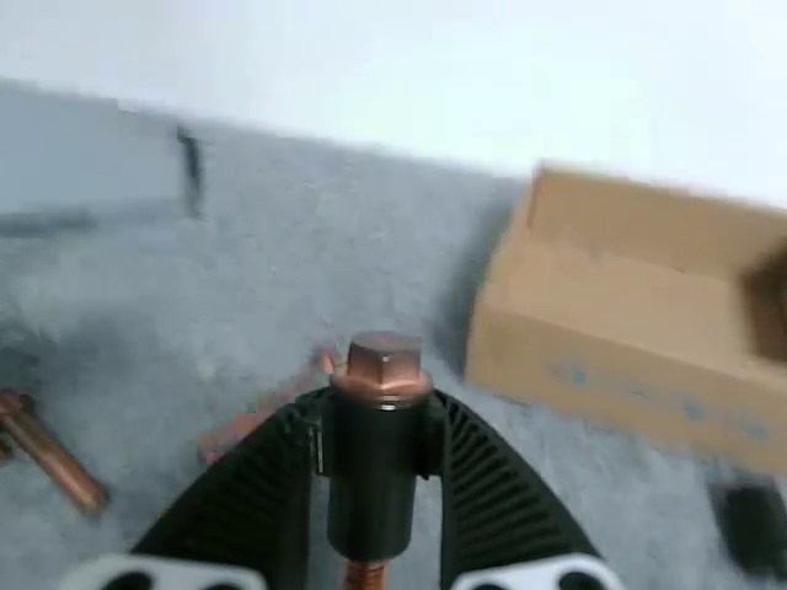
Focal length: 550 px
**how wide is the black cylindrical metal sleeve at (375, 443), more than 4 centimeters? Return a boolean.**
False

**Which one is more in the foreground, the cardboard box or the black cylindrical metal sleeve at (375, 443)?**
The black cylindrical metal sleeve

